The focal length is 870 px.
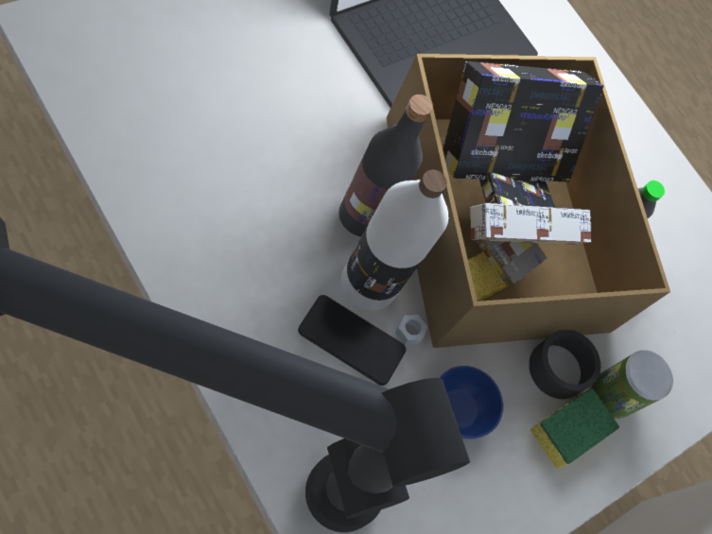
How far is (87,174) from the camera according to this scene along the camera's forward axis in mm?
1266

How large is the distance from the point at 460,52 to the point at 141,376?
1.01m

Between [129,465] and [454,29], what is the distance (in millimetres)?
1124

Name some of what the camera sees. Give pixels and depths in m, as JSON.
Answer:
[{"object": "laptop", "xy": [421, 27], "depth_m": 1.513}, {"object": "sponge", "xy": [574, 428], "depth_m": 1.239}, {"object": "phone", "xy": [352, 339], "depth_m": 1.249}, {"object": "bottle", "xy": [395, 241], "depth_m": 1.089}]

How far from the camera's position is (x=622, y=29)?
9.074 feet

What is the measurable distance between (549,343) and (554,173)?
26.4 centimetres

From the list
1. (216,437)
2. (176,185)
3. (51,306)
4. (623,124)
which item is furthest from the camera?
(216,437)

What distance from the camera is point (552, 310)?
120.7 cm

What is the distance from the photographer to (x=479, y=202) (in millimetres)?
1405

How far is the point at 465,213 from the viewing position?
1.39 m

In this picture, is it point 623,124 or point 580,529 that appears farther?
point 580,529

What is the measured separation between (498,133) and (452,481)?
500mm

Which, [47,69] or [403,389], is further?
[47,69]

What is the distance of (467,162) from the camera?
127.1 centimetres

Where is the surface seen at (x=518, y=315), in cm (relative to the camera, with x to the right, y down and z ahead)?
(22.5, 6.7, 120.2)

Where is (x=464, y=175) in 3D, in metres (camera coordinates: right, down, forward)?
(0.160, -0.135, 1.282)

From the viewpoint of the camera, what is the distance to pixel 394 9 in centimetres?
151.7

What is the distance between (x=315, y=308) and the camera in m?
1.25
